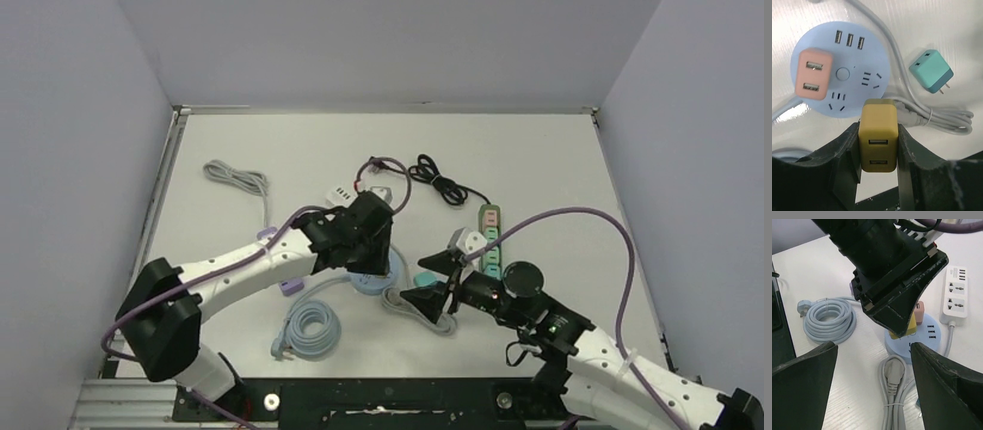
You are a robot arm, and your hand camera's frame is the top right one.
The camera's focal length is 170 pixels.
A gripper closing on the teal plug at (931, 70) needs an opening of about 5 cm.
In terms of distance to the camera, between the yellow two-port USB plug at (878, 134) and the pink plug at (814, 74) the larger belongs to the pink plug.
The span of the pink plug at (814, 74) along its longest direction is 4 cm.
